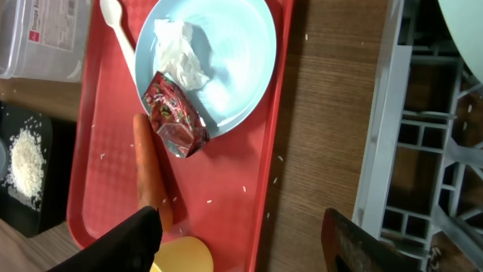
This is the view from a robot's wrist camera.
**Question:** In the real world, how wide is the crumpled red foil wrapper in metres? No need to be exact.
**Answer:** About 0.05 m.

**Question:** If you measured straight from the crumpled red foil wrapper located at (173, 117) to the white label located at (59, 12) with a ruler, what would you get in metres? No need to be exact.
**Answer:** I get 0.24 m.

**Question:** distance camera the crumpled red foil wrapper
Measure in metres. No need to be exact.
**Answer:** That's 0.30 m.

